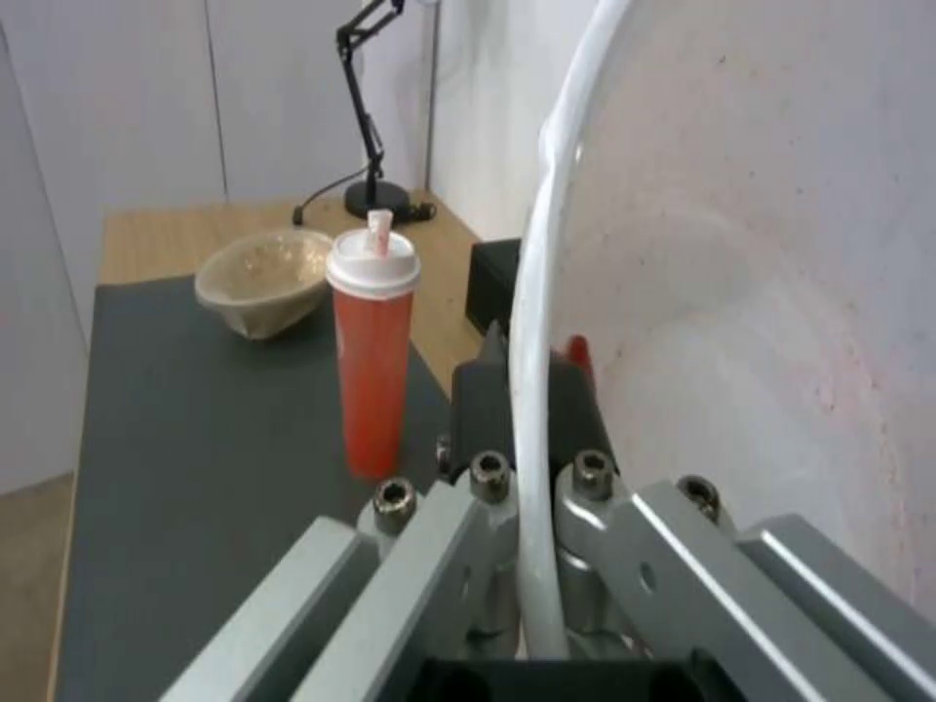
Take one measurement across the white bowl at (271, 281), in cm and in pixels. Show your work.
Physical size: about 14.0 cm
Opposite edges: (245, 238), (295, 321)
Size in the image = sqrt((295 - 245)^2 + (321 - 238)^2) = 97 px
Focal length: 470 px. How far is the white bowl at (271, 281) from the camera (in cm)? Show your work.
Distance = focal length * physical size / size in the image = 470 * 14.0 / 97 = 67.8 cm
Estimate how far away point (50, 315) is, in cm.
125.6
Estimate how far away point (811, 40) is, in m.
0.158
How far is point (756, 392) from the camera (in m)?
0.193
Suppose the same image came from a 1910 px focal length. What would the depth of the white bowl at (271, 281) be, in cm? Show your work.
Distance = focal length * physical size / size in the image = 1910 * 14.0 / 97 = 275.7 cm
